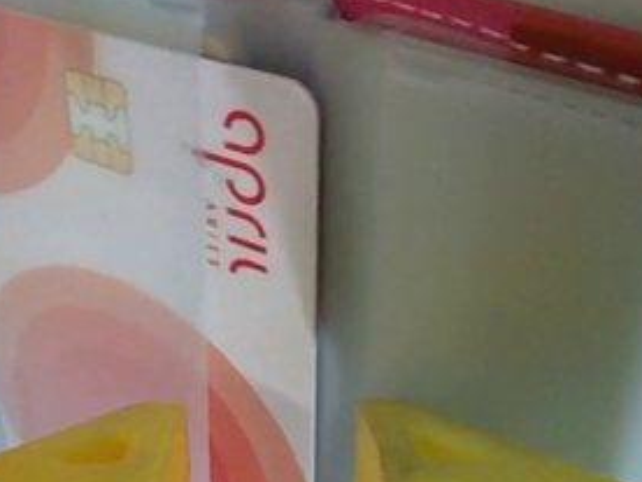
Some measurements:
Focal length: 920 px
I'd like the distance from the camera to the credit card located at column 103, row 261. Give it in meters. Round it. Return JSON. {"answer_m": 0.11}
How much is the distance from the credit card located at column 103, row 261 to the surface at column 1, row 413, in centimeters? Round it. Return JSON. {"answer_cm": 5}
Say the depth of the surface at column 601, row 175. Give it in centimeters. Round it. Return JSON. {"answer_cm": 7}
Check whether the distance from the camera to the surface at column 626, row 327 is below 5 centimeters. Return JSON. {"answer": false}
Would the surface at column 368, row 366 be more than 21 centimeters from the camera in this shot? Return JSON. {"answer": false}
